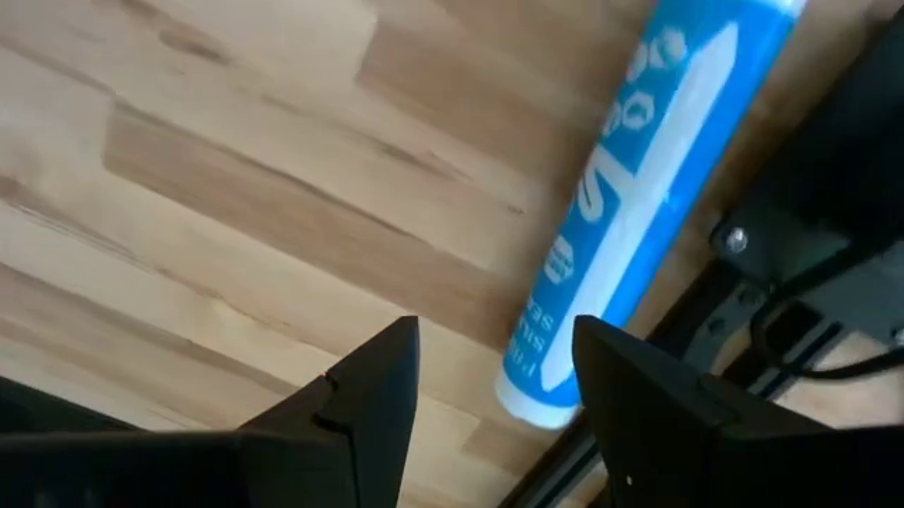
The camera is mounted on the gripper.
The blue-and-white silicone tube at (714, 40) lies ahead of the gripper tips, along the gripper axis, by 7 cm.
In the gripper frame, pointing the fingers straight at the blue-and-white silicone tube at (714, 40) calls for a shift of 8 cm to the right and 7 cm up.
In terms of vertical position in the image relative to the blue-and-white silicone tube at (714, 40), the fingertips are further down.
